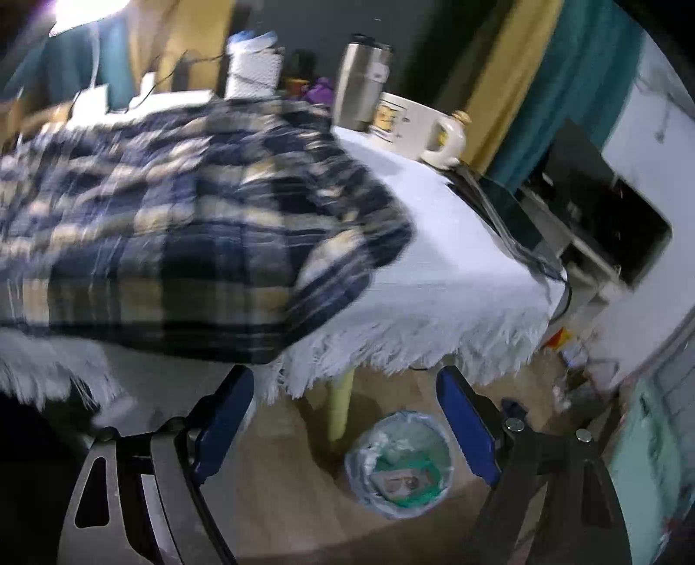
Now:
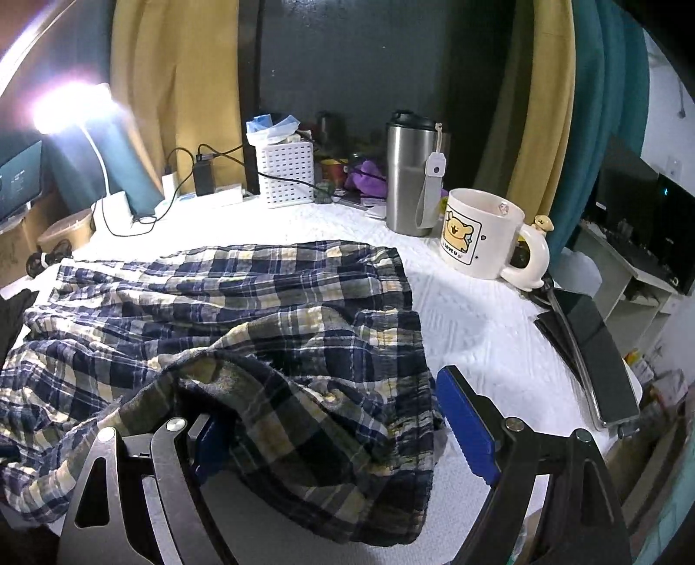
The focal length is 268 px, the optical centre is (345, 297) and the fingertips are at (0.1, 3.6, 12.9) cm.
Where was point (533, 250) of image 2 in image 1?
[450, 134]
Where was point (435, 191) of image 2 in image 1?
[374, 91]
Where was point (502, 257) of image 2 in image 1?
[423, 140]
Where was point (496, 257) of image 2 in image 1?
[417, 140]
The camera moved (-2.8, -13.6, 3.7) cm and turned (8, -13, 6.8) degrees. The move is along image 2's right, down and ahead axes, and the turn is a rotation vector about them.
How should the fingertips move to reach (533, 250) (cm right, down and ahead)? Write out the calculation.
In image 1: (450, 134)
Lens distortion: too large to triangulate
Depth ≈ 22.7 cm
Right of the camera ≈ 19.7 cm
Down from the camera ≈ -4.9 cm
From the fingertips = (right, down, depth) − fingertips = (19.7, -4.9, 22.7) − (0.1, 3.6, 12.9) = (19.6, -8.5, 9.8) cm
If I closed now, would that point be between the fingertips? no
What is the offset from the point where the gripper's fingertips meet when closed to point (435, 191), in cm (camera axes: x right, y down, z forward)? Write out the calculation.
In image 1: (374, 91)
Lens distortion: too large to triangulate
Depth ≈ 29.7 cm
Right of the camera ≈ 11.0 cm
Down from the camera ≈ -13.0 cm
From the fingertips = (right, down, depth) − fingertips = (11.0, -13.0, 29.7) − (0.1, 3.6, 12.9) = (10.9, -16.6, 16.8) cm
If I closed now, would that point be between the fingertips? no
